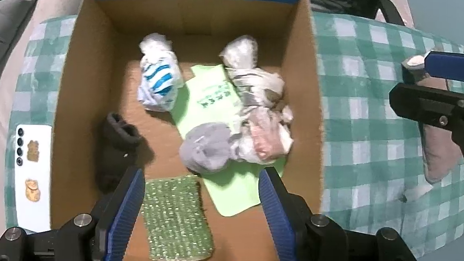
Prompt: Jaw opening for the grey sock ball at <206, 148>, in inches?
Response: About 2.1 in across.

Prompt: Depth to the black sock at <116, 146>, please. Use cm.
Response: Approximately 25.8 cm.

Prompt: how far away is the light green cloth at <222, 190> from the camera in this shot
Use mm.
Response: It's roughly 282 mm from the lens.

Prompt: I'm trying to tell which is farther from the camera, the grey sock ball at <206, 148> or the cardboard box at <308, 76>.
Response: The grey sock ball is further.

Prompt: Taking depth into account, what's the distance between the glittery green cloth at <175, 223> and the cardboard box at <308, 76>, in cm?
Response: roughly 21.1 cm

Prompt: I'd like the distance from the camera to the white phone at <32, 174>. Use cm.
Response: 29.2 cm.

